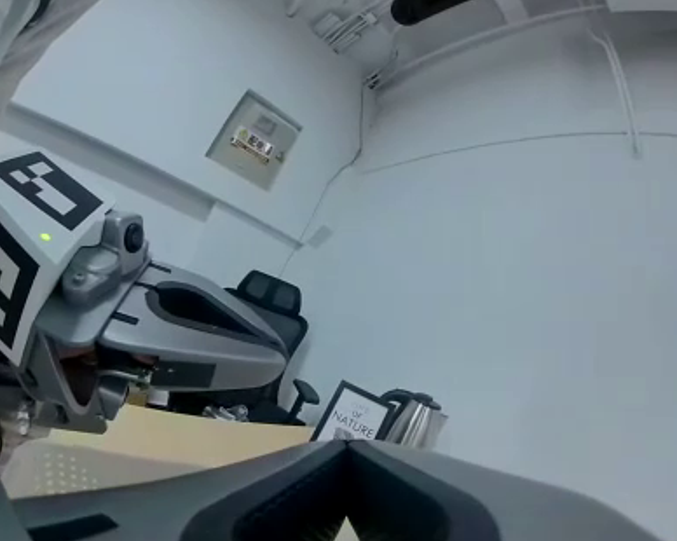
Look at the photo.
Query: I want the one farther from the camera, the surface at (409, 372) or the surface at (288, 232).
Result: The surface at (288, 232).
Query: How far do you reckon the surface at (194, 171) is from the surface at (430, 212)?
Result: Around 132cm.
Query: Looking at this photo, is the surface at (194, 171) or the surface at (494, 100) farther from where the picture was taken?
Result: The surface at (194, 171).
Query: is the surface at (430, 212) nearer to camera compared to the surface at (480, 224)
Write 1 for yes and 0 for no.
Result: 0
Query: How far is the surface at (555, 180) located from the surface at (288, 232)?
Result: Around 150cm.
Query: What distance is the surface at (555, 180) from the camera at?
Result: Around 83cm.
